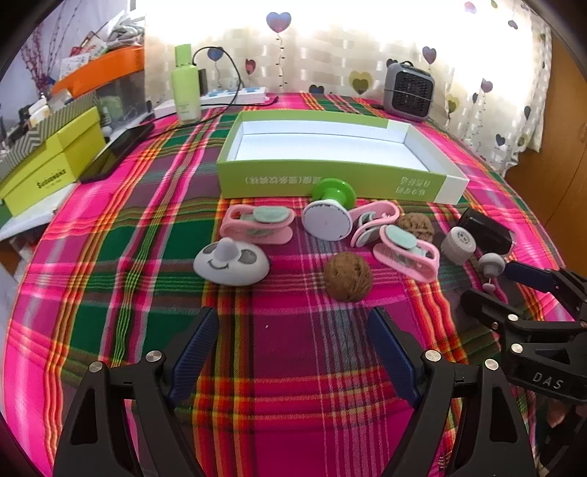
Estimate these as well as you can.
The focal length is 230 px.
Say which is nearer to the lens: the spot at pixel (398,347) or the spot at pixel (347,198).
the spot at pixel (398,347)
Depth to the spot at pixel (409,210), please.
184 millimeters
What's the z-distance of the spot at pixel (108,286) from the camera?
124 millimeters
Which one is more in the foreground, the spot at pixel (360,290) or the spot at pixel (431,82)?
the spot at pixel (360,290)
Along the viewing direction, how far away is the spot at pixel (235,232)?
145 millimeters
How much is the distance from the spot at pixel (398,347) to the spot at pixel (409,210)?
145 millimeters
